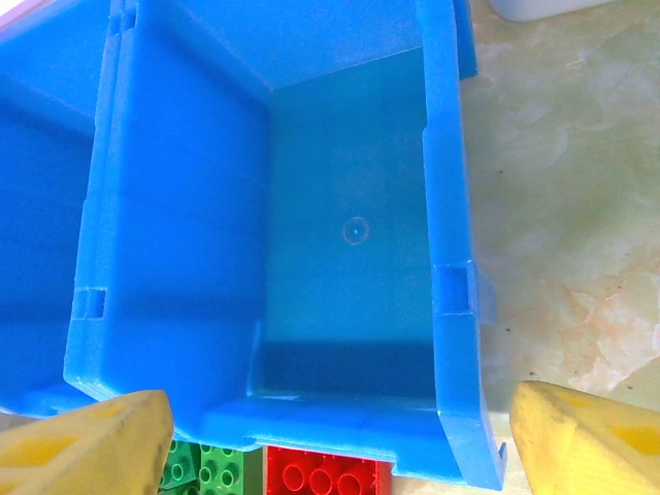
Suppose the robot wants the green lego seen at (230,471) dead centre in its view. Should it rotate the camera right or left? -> Left
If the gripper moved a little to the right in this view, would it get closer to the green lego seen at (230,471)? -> No
